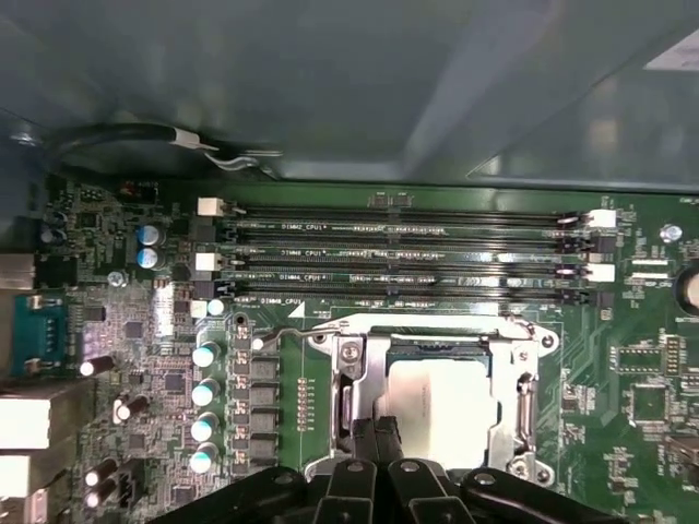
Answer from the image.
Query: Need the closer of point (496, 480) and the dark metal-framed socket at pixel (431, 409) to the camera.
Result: Point (496, 480) is closer to the camera.
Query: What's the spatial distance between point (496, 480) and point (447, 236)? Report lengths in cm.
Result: It's about 10.0 cm.
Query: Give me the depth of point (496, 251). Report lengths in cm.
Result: About 17.8 cm from the camera.
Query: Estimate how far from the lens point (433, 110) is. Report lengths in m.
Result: Depth: 0.106 m.
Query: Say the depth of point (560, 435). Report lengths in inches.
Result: 7.1 in or so.
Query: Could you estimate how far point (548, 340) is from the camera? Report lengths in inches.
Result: 7.1 in, roughly.
